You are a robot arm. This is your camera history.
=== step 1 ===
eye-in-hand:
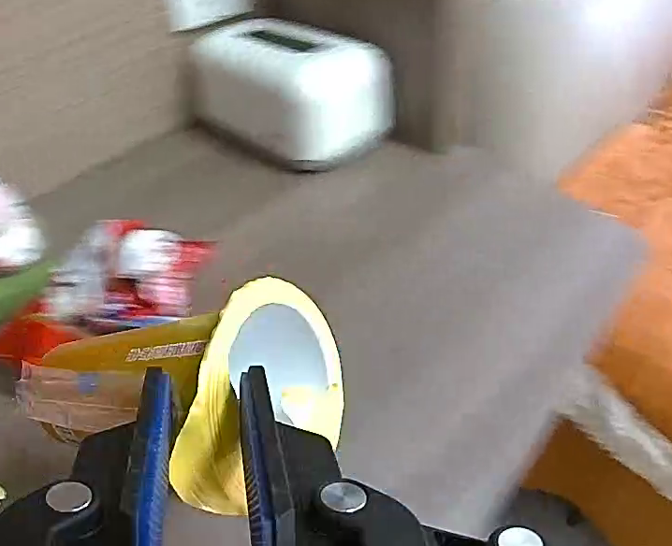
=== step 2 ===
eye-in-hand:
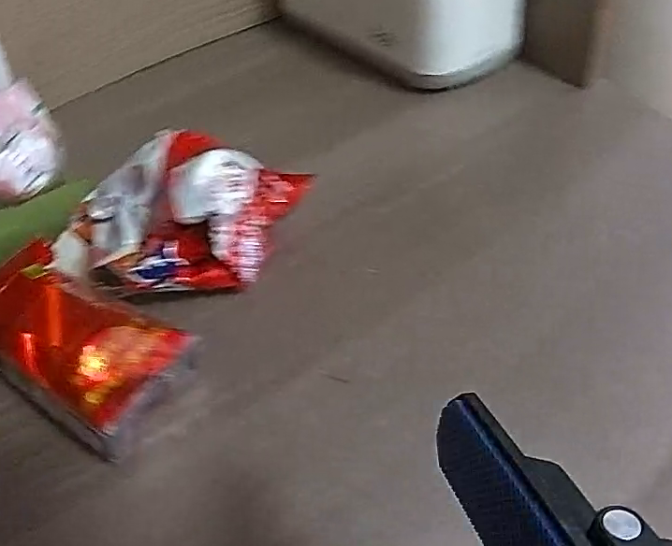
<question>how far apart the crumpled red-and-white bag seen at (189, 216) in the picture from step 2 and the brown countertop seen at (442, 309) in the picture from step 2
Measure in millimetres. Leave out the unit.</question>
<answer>116</answer>
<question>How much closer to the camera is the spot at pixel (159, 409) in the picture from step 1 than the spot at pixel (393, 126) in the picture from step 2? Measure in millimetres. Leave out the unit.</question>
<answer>241</answer>
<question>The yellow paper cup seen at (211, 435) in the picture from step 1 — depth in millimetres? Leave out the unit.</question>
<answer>122</answer>
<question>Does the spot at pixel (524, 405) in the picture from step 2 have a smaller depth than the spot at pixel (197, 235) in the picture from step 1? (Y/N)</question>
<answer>Y</answer>
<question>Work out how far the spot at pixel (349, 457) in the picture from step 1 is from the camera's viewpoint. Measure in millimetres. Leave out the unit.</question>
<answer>298</answer>
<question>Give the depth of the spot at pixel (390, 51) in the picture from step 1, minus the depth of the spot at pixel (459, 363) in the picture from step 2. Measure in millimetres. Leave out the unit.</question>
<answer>249</answer>
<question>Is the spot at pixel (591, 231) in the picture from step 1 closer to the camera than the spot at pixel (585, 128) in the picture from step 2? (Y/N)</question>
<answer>N</answer>
